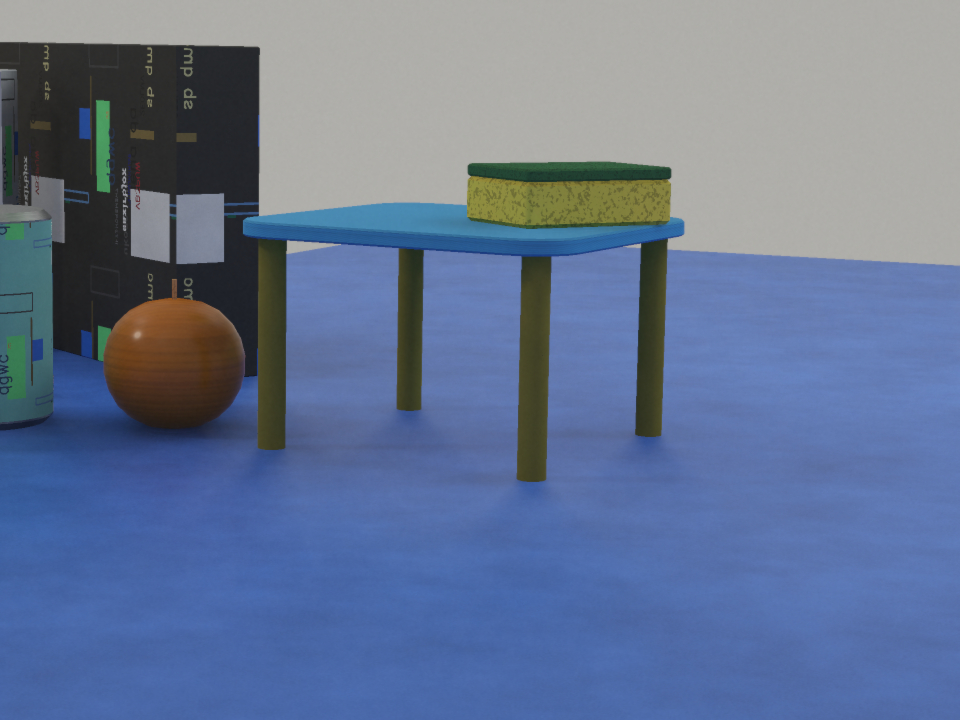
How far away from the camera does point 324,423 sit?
3.640ft

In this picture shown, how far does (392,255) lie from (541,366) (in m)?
1.079

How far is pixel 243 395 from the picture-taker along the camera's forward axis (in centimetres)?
119.4

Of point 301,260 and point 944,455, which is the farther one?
point 301,260

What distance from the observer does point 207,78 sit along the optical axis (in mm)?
1219

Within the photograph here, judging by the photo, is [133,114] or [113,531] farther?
[133,114]

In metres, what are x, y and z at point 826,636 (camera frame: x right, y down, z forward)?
(0.118, 0.094, 0.719)

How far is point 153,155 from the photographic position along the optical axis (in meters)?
1.236

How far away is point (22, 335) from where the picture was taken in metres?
1.067

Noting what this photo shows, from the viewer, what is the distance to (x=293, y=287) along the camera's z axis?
5.709 ft

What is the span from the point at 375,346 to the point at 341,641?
2.326 ft

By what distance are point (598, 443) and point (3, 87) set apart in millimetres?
483

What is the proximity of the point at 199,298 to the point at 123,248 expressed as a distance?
0.236 ft

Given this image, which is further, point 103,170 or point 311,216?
point 103,170

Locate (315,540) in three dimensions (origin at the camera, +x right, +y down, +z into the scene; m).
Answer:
(-0.066, 0.072, 0.845)

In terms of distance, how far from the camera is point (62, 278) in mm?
1345

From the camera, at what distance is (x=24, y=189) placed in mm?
1381
